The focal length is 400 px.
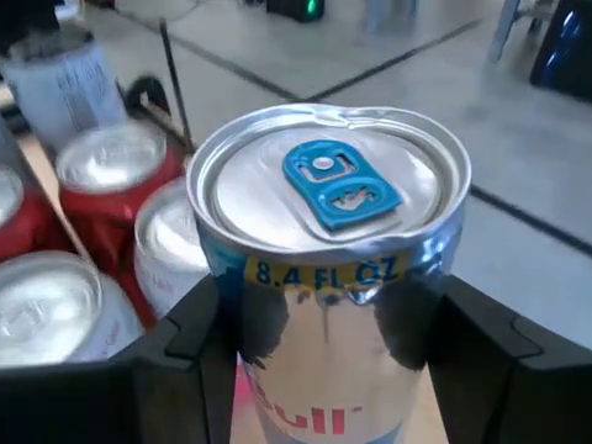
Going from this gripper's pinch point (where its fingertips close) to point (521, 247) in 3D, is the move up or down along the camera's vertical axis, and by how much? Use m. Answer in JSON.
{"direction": "down", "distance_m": 0.074}

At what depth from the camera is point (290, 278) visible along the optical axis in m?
0.071

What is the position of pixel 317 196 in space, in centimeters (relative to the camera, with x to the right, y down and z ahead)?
(0.4, -0.5, 7.7)

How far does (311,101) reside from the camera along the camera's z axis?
236.7 centimetres

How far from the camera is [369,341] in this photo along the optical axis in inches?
3.13

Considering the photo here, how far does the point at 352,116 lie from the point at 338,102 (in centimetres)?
234.8

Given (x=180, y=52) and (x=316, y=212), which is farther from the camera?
(x=180, y=52)

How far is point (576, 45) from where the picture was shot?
2.142m

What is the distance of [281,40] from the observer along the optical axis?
3.092 m

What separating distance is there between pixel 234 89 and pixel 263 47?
0.680 m

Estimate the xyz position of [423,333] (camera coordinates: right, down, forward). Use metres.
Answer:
(0.027, 0.024, 0.087)

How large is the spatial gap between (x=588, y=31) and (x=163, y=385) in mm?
2719

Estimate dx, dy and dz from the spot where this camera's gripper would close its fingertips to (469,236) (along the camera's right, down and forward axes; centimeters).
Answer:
(64.8, 3.5, 142.4)

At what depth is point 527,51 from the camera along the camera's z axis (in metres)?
2.739

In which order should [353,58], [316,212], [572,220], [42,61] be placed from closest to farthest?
[316,212], [42,61], [572,220], [353,58]

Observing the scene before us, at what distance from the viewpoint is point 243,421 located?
8.88 inches

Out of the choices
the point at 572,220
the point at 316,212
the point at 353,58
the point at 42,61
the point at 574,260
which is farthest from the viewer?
the point at 353,58

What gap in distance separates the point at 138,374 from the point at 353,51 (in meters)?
3.120

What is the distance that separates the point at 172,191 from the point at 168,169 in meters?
0.021

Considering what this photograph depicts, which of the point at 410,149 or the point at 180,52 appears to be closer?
the point at 410,149

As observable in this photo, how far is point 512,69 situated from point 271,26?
1866mm

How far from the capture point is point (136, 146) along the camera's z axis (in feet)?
0.659

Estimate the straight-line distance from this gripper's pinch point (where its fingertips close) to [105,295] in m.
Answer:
0.080

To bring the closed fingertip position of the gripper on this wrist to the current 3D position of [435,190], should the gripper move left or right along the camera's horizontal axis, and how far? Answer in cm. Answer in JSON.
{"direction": "right", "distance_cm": 2.0}

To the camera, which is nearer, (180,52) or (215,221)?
(215,221)

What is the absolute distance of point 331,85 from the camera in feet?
8.222

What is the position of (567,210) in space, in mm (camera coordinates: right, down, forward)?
(1084, -47, 1616)
